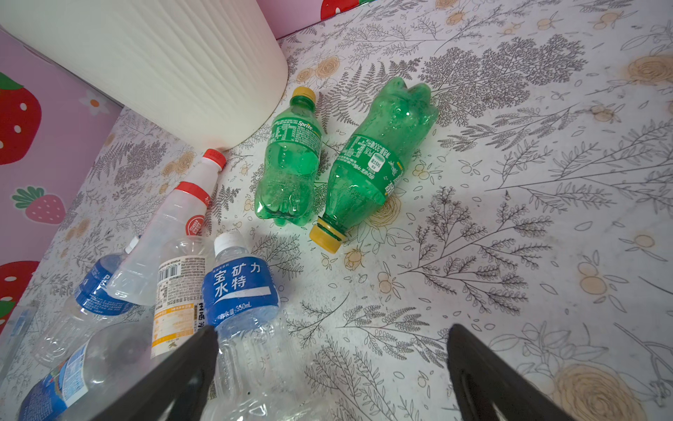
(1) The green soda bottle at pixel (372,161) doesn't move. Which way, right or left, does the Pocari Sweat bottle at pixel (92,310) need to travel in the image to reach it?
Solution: Right
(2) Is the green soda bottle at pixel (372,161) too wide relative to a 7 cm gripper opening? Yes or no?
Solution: No
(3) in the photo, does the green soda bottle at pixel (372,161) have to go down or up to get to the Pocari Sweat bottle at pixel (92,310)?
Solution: Down
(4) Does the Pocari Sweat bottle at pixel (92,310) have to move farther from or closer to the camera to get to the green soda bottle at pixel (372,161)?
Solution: Closer
